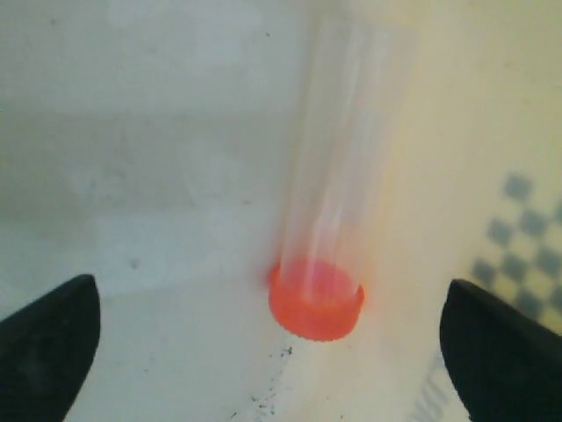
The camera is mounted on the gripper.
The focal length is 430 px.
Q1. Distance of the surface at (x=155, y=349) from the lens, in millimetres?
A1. Roughly 157 mm

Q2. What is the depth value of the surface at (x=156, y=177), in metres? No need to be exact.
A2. Roughly 0.13 m

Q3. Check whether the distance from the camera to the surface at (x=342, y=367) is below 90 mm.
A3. No

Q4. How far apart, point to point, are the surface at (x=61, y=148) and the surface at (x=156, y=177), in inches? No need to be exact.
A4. Roughly 1 in

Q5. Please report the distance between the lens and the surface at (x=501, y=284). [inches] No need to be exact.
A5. Roughly 4 in

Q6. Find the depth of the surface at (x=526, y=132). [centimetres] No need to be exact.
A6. Roughly 10 cm

